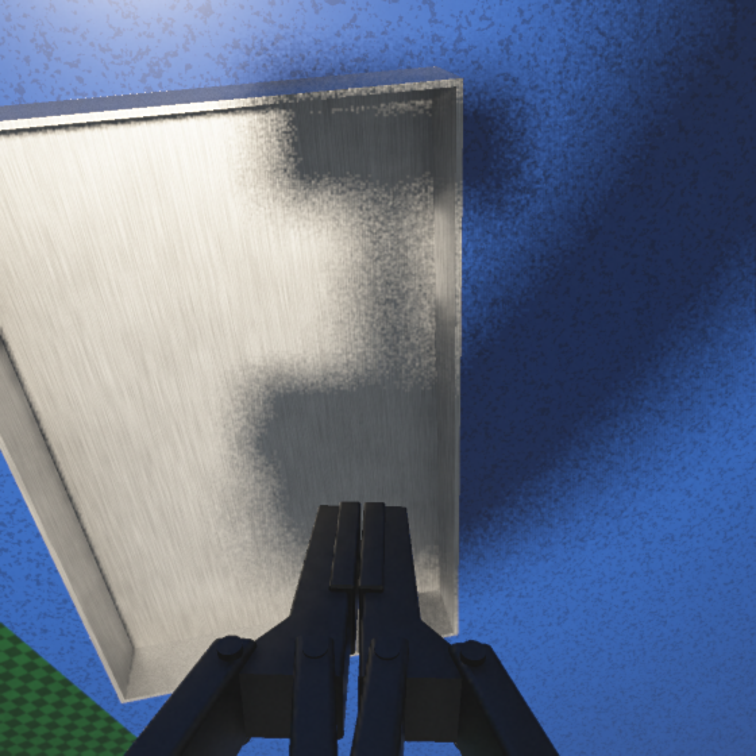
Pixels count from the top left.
Input: Point the gripper at point <107, 164>: going by the camera picture, up or down? Reply in plain English.
Output: Up, in the image.
Input: I want to know how far the tray near <230, 346> is from the camera. Reply in plain English.
Output: Estimated at 10.2in.
Input: Please say if the tray near <230, 346> is on the left or right of the tool. Reply in plain English.
Output: Easy: left.
Input: is point <107, 164> more right than the gripper fingers
Output: No.
Input: Side of point <130, 57> with respect to the end effector: left or right? Reply in plain English.
Output: Left, that's it.
Input: Which horizontal and vertical shift centers the end effector on point <87, 245>? Reply in plain English.
Output: It needs 4.0in left and 2.0in up.
Input: How far forward along the tool axis does point <87, 245> sit relative to the gripper's fingertips? Reply in plain English.
Output: Estimated 3.7in.
Input: How much reach is still needed along the approach axis to get level with point <130, 57>? Reply in plain English.
Output: It's 3.7in.
